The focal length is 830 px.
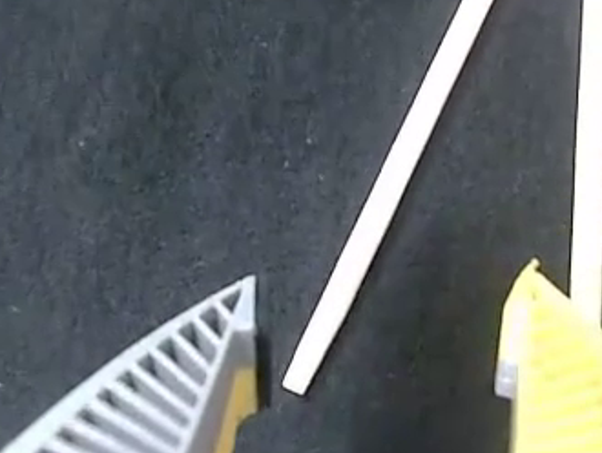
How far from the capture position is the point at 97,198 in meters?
0.174

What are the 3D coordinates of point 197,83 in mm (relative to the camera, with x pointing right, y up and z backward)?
(-22, 31, -175)

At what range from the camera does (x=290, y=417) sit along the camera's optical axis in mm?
160

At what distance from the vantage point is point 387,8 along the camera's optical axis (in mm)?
172

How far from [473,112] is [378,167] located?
0.022 m

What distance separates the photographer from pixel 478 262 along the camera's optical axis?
0.160 meters

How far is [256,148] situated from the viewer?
17.1 cm

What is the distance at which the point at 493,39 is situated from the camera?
0.168m

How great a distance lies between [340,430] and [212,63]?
0.079 m

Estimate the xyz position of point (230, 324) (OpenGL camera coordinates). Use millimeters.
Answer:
(-10, -13, -114)

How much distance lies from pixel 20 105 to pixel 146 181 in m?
0.035

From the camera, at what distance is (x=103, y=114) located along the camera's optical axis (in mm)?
177

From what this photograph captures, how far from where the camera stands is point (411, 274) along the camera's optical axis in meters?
0.162

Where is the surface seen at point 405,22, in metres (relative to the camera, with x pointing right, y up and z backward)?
(0.022, 0.043, -0.171)

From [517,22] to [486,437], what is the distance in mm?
82

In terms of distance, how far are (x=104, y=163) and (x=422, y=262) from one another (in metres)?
0.070

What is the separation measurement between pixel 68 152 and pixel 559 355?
0.111 metres

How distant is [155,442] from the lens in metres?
0.094
